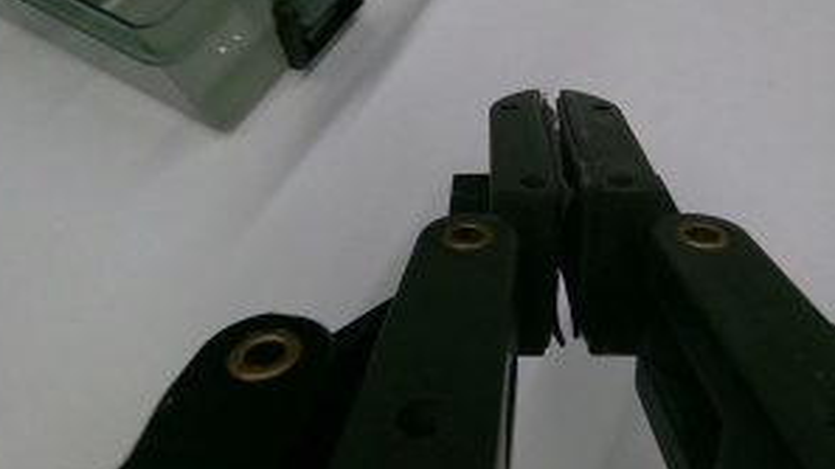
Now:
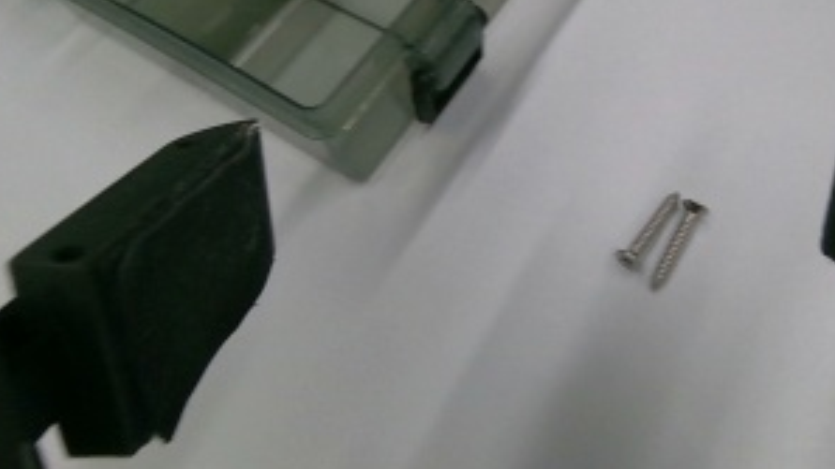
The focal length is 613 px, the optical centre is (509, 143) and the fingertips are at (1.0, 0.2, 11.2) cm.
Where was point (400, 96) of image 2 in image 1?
[265, 35]
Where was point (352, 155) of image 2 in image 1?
[217, 103]
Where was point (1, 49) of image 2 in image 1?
out of view
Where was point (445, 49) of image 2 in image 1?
out of view
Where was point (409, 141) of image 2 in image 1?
[282, 90]
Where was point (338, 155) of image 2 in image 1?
[201, 103]
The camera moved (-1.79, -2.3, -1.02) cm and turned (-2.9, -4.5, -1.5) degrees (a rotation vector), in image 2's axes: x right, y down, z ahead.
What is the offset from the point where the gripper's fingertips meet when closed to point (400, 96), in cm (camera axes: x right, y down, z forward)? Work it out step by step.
In image 1: (265, 35)
Lens distortion: small
With the camera's turn undone = (265, 35) rotated by (2.9, 4.5, 1.5) degrees = (320, 0)
Shift in y = 0 - 96 = -96 px
Pixels from centre = 0 - 143 = -143 px
Depth = (focal length * move down - pixels from centre * move ahead) / shift = (613 * (-2.3) - (-143) * (-1.02)) / (-96) = (-1409.9 - 145.86) / (-96) = -1555.76 / (-96) = 16.2 cm
Right of the camera = (x - centre x) * depth / focal length = (400 - 509) * 16.2 / 613 = -2.9 cm
Down from the camera = (y - centre y) * depth / focal length = (96 - 143) * 16.2 / 613 = -1.2 cm
Offset = (right, down, depth) - fingertips = (-2.9, -1.2, 16.2) - (1.0, 0.2, 11.2) = (-3.9, -1.4, 5.0) cm
Would the fingertips close on that exact spot? no
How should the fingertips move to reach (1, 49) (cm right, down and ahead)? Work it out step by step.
In image 1: out of view, so can't triangulate
Estimated depth: about 20.0 cm
Right of the camera: about -16.8 cm
Down from the camera: about -3.1 cm
Offset = (right, down, depth) - fingertips = (-16.8, -3.1, 20.0) - (1.0, 0.2, 11.2) = (-17.8, -3.3, 8.8) cm
Would the fingertips close on that exact spot? no
